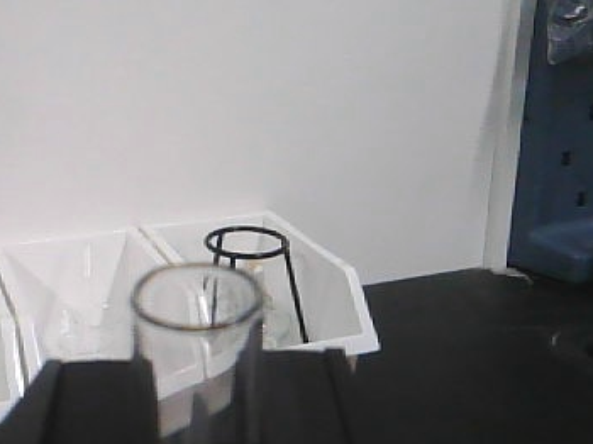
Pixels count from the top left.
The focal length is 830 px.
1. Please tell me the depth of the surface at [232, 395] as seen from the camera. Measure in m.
0.101
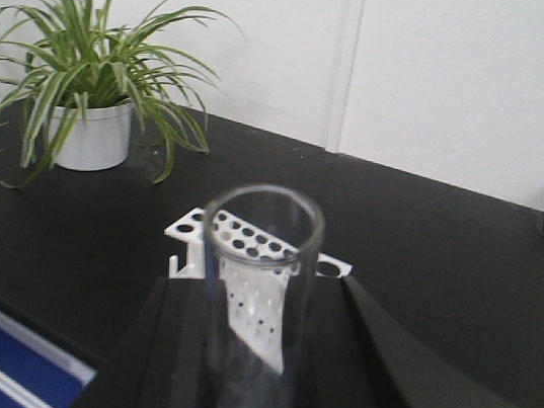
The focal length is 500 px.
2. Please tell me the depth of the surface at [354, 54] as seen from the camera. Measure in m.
1.038
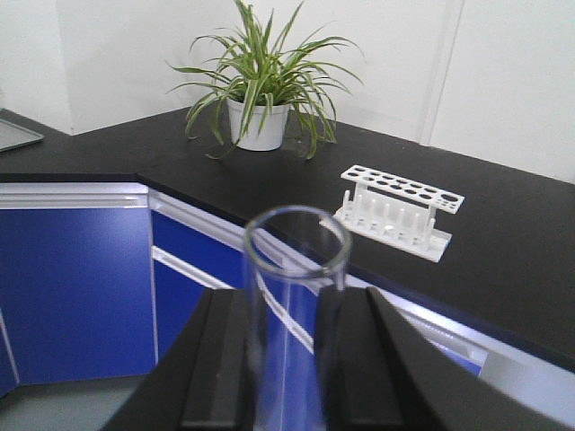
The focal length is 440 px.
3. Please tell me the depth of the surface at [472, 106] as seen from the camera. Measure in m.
1.269
